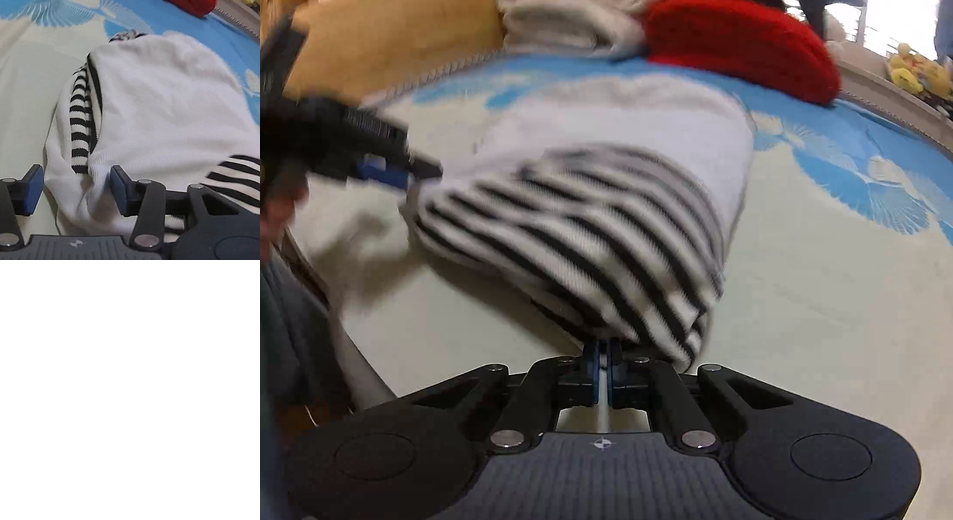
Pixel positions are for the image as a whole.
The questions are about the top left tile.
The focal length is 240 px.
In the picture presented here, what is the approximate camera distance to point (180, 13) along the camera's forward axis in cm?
81.7

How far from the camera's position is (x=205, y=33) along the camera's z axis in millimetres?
789

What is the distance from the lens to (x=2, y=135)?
21.3 centimetres

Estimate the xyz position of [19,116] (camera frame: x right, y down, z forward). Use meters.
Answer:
(-0.118, -0.014, 0.235)

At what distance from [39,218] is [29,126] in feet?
0.338

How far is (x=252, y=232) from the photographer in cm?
6.5

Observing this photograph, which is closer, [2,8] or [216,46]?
[2,8]

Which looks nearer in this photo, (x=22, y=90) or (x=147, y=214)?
(x=147, y=214)

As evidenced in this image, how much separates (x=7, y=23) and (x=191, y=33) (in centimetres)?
57.2

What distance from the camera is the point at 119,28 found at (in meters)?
0.484

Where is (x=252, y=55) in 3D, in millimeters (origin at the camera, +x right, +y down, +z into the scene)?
(586, -324, 962)

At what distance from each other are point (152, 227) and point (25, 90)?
24.1 centimetres

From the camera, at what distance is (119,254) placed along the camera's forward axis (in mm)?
59

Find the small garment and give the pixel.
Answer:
(152, 103)

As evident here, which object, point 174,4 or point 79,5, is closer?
point 79,5

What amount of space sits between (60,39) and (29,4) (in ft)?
0.442

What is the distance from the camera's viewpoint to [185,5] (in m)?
0.863

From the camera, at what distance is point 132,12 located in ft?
1.931
